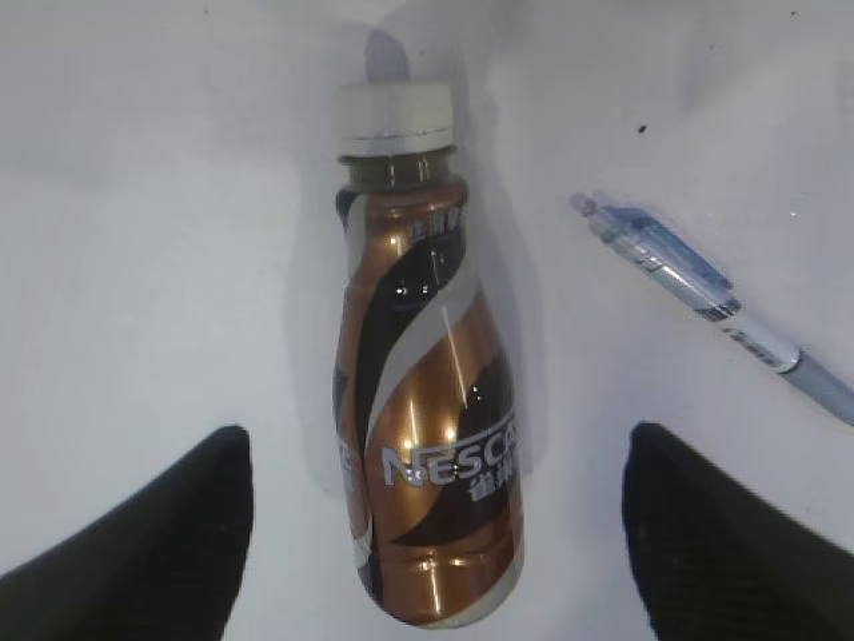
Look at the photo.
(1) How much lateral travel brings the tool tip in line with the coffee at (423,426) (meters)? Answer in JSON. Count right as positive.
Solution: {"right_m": -0.004}
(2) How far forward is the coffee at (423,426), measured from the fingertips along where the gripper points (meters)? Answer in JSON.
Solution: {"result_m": 0.055}
